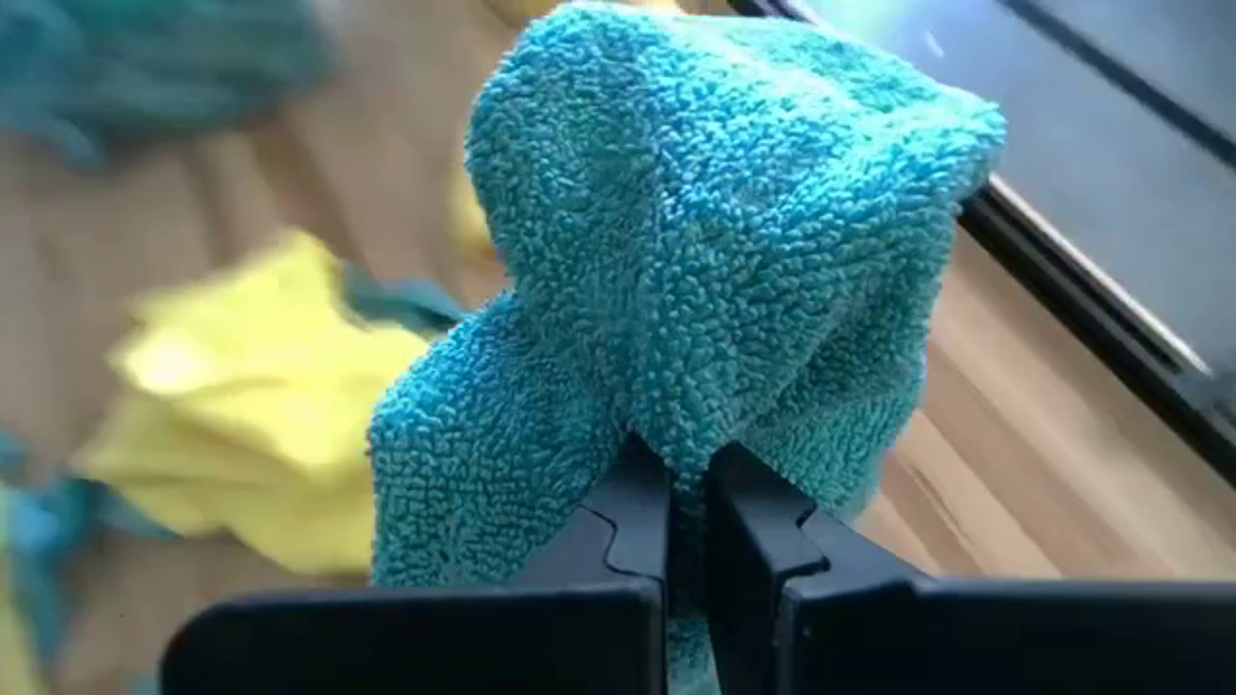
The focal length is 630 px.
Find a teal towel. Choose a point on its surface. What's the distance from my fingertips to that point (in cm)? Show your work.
Where the fingertips would meet: at (692, 455), depth ~ 10.9 cm
Teal towel: at (657, 417), depth ~ 9.4 cm
Ahead = object depth - fingertip depth = 9.4 - 10.9 = -1.5 cm
Right of the fingertips ~ -0.7 cm
Down from the fingertips ~ -0.8 cm
Total distance = sqrt(ahead**2 + right**2 + down**2) = sqrt((-1.5)**2 + (-0.7)**2 + (-0.8)**2) = 1.8 cm
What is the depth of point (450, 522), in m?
0.117
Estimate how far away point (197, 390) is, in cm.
28.0
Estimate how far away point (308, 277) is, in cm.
33.6
